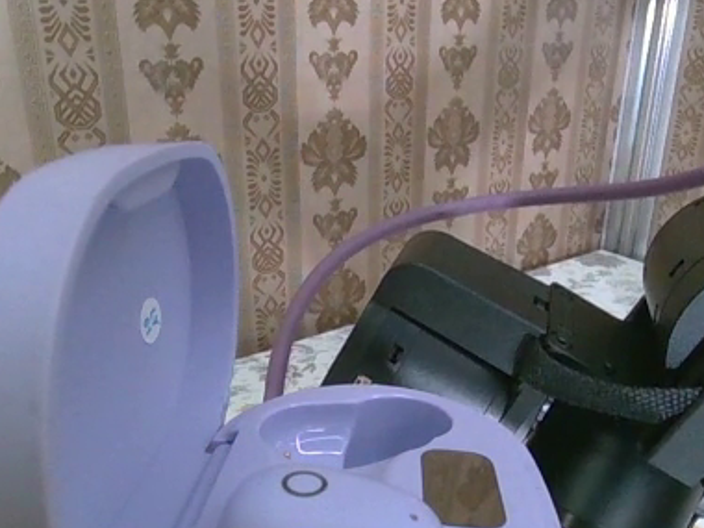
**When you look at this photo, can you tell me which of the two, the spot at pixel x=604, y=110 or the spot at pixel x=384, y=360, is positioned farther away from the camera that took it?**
The spot at pixel x=604, y=110, by depth.

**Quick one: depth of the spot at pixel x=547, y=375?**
Roughly 200 millimetres.

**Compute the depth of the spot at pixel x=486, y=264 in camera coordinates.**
About 235 millimetres from the camera.

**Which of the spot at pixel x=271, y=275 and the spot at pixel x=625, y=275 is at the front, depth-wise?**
The spot at pixel x=271, y=275 is nearer.

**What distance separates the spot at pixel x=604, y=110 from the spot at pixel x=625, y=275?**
~193 millimetres

